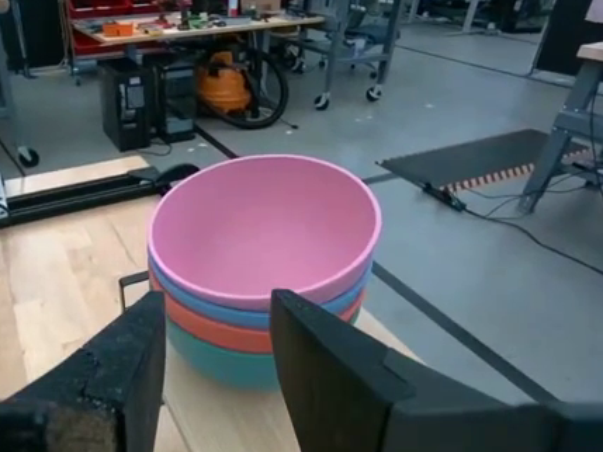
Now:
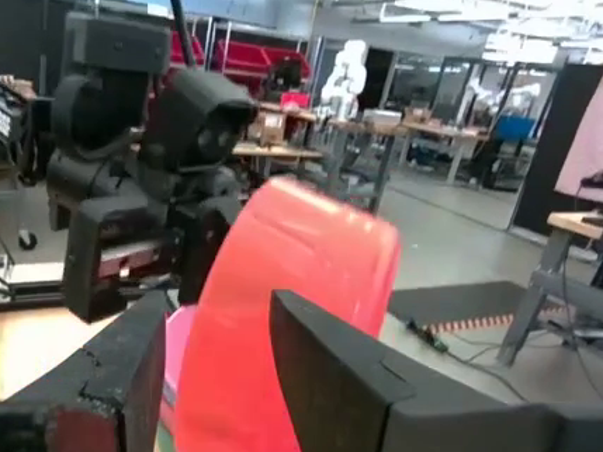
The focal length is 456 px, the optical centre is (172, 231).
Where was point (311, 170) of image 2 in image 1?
[313, 39]
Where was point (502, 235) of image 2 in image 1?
[524, 81]
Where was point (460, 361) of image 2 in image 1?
[478, 216]
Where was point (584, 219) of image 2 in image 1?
out of view
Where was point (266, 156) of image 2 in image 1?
[263, 29]
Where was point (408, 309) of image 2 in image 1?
[423, 173]
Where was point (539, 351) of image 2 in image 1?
[560, 196]
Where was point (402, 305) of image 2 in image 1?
[417, 169]
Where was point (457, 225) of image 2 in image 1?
[474, 77]
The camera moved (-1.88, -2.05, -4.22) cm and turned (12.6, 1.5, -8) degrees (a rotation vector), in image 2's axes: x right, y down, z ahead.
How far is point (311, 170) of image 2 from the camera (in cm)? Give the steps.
In image 1: (313, 39)
Lens distortion: small
Corrected for the turn = (313, 39) rotated by (-12.6, -1.5, 8) degrees = (309, 168)
Disparity in x = 309 - 311 = -2 px, too small to triangulate
Depth ≈ 384.1 cm
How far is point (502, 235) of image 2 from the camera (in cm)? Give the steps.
In image 1: (524, 81)
Lens distortion: small
Corrected for the turn = (524, 81) rotated by (-12.6, -1.5, 8) degrees = (503, 234)
Disparity in x = 503 - 502 = 1 px, too small to triangulate
Depth ≈ 437.9 cm
